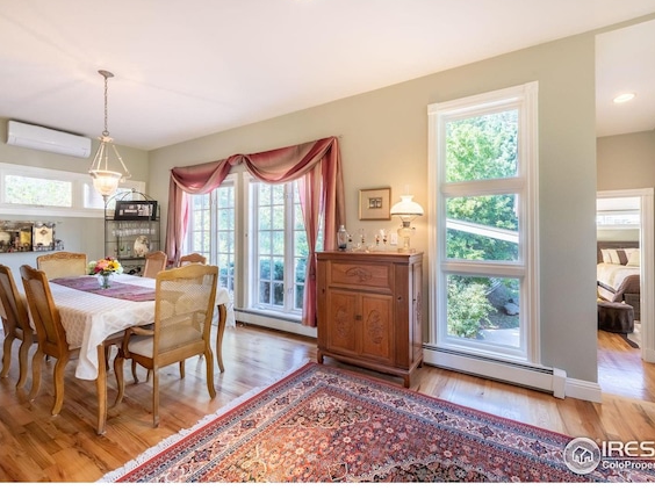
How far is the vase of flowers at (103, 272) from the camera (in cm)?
258.6
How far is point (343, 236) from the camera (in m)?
2.947
